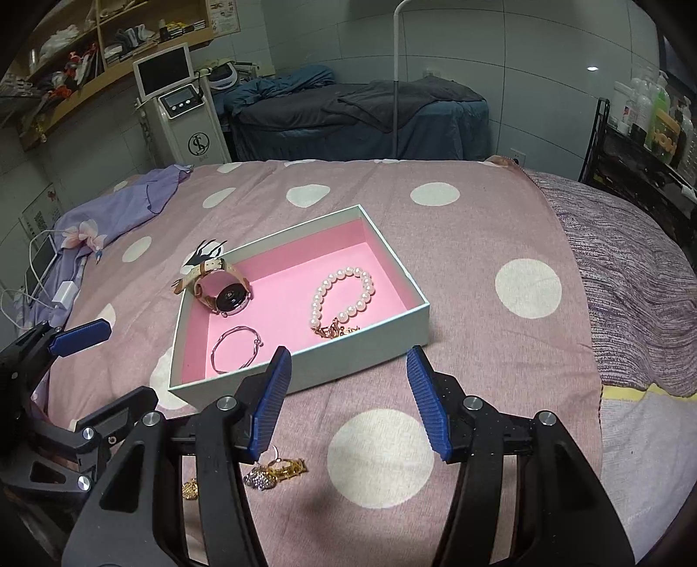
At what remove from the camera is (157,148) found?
43.94 inches

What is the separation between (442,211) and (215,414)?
31.6 centimetres

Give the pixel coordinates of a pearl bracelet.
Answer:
(344,292)

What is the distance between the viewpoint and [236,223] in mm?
383

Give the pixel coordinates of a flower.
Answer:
[83,231]

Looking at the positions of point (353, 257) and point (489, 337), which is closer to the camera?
point (489, 337)

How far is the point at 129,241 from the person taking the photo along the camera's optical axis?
40.8cm

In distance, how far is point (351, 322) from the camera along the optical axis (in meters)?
0.230

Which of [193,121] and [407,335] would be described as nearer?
[407,335]

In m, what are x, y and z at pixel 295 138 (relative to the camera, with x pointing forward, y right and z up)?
(1.075, -0.234, 0.647)

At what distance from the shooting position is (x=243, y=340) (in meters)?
0.238

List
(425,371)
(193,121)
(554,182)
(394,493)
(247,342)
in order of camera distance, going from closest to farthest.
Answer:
(425,371) < (394,493) < (247,342) < (554,182) < (193,121)

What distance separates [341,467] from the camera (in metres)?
0.144

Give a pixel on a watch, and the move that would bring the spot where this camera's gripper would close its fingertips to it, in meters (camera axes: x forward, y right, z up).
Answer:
(229, 299), offset (0.138, -0.127, 0.018)

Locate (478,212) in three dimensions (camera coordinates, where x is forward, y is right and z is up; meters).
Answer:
(0.296, 0.163, 0.086)

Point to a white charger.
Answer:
(65, 292)

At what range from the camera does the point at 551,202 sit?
0.908 feet

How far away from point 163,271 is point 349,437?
338 millimetres

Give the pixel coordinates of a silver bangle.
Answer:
(238,349)

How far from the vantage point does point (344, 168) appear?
0.466m

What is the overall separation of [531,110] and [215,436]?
1.383m

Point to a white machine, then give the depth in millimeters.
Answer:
(187, 114), 1048 millimeters

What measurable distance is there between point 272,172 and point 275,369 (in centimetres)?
49.4
